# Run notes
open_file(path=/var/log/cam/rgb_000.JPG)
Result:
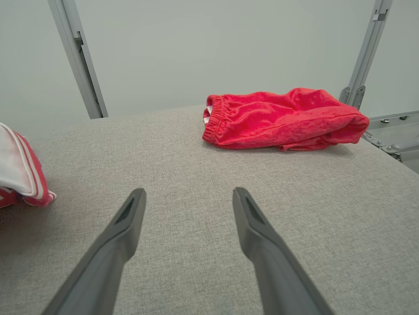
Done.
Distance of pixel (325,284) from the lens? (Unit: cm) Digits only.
16.0

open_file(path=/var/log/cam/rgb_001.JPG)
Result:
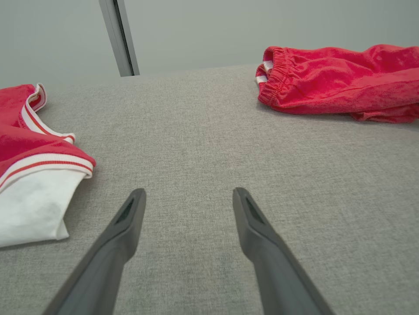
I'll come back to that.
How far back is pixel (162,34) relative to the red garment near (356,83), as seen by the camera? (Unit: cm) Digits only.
35.9

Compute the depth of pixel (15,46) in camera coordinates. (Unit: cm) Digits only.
55.5

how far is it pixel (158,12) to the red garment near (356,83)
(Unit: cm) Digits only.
54.2

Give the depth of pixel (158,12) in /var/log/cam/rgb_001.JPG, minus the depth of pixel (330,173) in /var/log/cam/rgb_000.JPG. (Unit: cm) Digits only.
30.6

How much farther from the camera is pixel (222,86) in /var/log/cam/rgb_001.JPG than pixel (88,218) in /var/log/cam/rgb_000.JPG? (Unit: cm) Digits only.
10.7

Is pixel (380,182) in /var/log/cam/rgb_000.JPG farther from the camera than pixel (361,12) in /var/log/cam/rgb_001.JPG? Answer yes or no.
no

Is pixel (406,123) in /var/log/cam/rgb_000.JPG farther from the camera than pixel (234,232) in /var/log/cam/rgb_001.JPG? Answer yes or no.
yes

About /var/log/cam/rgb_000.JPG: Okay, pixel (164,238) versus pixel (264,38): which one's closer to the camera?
pixel (164,238)

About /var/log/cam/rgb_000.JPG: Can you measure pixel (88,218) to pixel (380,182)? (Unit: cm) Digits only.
31.0

